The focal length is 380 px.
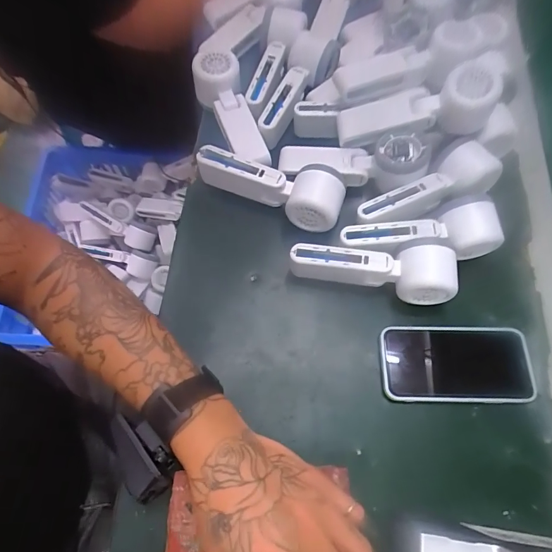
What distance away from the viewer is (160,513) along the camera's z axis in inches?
12.38

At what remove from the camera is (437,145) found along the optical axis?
1.430 ft

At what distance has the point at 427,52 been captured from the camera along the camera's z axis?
0.437 metres

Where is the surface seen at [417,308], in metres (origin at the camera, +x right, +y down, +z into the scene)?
(0.145, 0.034, 0.393)

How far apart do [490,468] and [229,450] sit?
24.9 centimetres

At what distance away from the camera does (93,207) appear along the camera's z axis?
0.764 metres

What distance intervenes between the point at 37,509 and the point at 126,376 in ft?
1.099

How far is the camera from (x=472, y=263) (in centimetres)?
41.7

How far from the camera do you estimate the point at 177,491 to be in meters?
0.294

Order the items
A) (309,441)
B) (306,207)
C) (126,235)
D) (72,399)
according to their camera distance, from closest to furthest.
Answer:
1. (309,441)
2. (306,207)
3. (72,399)
4. (126,235)

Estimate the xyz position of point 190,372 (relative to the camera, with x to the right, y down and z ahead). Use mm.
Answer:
(-70, 79, 306)

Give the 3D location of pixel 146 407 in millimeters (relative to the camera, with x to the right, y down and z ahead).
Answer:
(-101, 103, 290)

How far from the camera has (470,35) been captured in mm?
426

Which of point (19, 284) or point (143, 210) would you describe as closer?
point (19, 284)

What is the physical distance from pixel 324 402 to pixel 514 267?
0.254 meters

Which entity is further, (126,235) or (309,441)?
(126,235)

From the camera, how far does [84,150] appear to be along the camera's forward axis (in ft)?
2.781

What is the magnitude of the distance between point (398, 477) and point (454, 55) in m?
0.442

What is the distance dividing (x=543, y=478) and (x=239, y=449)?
0.915 feet

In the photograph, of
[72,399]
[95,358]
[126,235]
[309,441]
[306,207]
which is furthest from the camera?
[126,235]

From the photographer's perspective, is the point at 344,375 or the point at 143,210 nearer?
the point at 344,375

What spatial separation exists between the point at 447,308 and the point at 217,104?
0.341 m

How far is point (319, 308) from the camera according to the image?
40.4 cm
